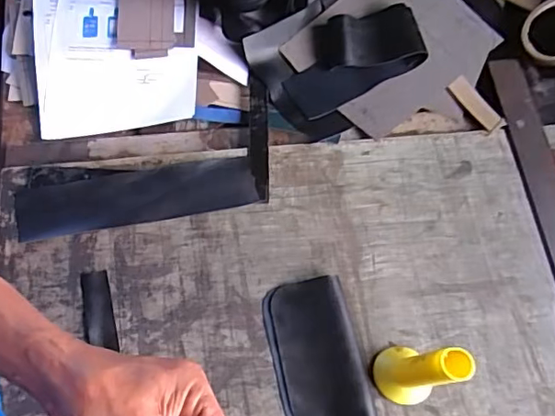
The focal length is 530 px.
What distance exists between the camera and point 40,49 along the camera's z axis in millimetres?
718

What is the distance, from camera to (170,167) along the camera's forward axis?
2.240ft

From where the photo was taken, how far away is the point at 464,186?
0.752 metres

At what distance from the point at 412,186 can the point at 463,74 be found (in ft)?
0.620

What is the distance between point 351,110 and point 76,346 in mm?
564

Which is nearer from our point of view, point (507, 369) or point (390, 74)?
point (507, 369)

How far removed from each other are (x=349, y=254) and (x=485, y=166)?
229 mm

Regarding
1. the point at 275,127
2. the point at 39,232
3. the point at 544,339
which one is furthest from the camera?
the point at 275,127

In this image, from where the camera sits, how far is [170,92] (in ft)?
2.409

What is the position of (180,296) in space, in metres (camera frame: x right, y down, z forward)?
(-0.117, 0.105, 0.614)

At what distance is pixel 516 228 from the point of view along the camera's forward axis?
744 mm

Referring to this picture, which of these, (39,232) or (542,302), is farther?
(542,302)

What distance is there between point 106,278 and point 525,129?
1.942 feet

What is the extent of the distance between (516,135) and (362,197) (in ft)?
0.776

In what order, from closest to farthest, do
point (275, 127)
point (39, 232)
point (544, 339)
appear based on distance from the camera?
1. point (39, 232)
2. point (544, 339)
3. point (275, 127)

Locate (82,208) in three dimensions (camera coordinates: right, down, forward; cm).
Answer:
(-24.6, -0.1, 63.0)

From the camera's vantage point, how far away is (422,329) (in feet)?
2.165

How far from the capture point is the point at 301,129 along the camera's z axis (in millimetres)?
759

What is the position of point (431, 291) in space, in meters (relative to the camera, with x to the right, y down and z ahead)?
(0.172, 0.100, 0.681)

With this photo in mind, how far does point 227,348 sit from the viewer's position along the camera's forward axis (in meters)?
0.603

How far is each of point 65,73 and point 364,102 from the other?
42.0 centimetres

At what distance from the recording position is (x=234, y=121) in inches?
29.56
